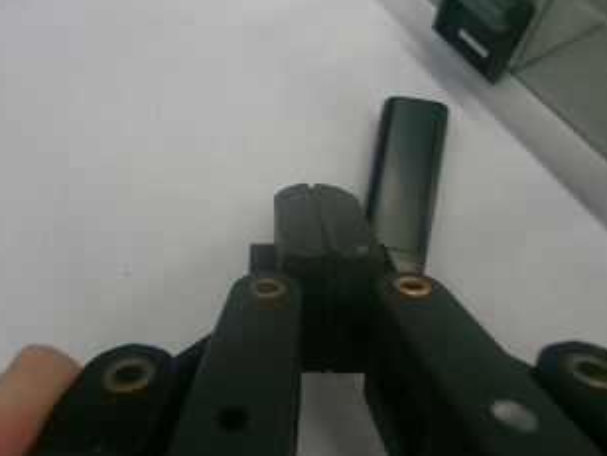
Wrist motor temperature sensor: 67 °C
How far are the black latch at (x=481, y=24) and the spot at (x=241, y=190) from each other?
Roughly 7.9 centimeters

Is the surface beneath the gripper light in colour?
Yes, it is.

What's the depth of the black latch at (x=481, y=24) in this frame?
Roughly 11.7 centimeters

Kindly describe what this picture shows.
The picture shows a black gripper with its jaws together above a pale surface, with a dark, slender object lying just beyond it and the edge of a transparent container in the upper right corner.

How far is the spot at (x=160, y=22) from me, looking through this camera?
Roughly 15.1 centimeters

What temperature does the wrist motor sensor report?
67 °C

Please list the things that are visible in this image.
A black gripper, a dark elongated object, part of a clear container with a black clip, a white surface and a fingertip are visible.

